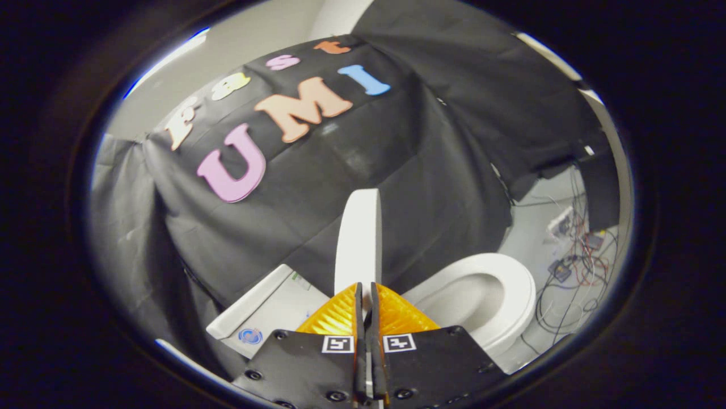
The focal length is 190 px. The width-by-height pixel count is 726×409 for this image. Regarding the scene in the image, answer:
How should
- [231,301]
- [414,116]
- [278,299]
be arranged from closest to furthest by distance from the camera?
[278,299] < [231,301] < [414,116]

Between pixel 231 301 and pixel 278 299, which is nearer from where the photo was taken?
pixel 278 299

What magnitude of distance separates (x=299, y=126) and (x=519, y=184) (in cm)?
117.1

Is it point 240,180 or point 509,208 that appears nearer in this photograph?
point 240,180

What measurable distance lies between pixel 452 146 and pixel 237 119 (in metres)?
0.998

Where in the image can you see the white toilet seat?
[513,284]

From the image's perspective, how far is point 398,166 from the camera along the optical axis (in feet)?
2.386

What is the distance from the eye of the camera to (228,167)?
0.584m

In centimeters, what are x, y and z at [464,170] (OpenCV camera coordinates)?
(46.3, -22.5, 77.8)

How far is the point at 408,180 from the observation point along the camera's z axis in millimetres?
733

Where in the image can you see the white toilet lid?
(358, 239)

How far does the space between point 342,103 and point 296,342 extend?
0.850 metres

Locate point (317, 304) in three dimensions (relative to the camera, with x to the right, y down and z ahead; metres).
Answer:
(-0.128, 0.268, 0.406)

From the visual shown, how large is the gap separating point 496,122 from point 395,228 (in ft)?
2.797

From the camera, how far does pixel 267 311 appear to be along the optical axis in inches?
10.98

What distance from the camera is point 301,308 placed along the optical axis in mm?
354

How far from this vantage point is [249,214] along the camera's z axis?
2.000ft

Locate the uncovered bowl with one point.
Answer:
(470, 297)

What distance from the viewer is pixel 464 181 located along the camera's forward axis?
2.561ft

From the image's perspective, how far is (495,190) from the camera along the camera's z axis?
32.24 inches

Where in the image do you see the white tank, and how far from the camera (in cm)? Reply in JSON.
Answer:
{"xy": [266, 309], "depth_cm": 28.0}
